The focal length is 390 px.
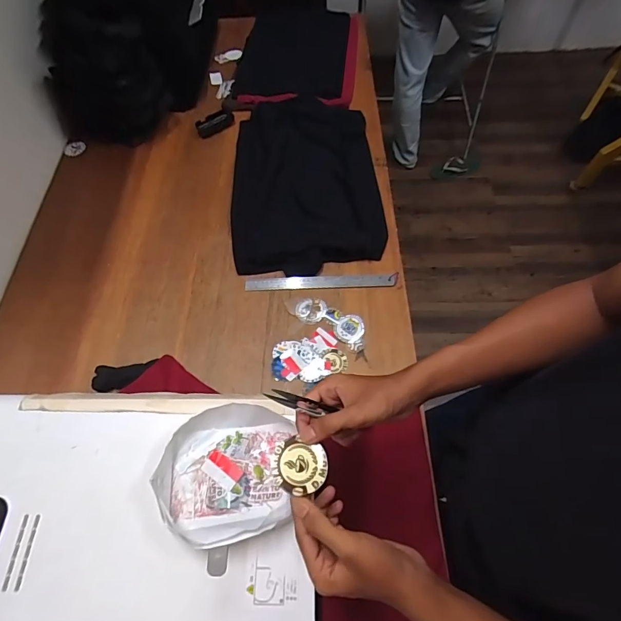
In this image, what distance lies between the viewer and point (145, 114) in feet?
3.341

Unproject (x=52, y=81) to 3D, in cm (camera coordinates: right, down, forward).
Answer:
(-67.5, -59.8, 102.6)

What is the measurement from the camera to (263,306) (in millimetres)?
849

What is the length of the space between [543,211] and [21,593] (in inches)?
92.52

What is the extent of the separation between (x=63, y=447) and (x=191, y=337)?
31.2 centimetres

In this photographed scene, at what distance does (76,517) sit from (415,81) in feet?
6.316

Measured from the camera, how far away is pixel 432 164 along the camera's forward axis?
2.149m

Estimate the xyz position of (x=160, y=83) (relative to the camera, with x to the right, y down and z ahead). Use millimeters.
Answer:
(-388, -588, 1015)

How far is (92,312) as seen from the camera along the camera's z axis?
85.2 centimetres

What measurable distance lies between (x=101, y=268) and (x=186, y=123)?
1.579 feet

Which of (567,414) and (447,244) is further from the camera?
(447,244)

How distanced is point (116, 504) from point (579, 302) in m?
0.613

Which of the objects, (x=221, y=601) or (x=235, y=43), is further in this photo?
(x=235, y=43)

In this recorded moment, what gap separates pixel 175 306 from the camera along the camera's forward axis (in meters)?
0.851

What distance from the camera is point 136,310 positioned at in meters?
0.844

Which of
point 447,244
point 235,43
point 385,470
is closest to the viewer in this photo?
point 385,470

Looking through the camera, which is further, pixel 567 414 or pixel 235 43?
pixel 235 43

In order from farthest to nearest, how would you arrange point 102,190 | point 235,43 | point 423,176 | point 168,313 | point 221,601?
point 423,176 > point 235,43 > point 102,190 > point 168,313 > point 221,601

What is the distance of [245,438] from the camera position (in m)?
0.549

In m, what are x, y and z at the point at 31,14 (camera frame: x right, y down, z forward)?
(-0.706, -0.749, 0.994)

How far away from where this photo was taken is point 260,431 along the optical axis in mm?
556

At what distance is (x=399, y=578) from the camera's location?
35.1 cm

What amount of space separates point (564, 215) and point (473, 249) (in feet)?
1.865
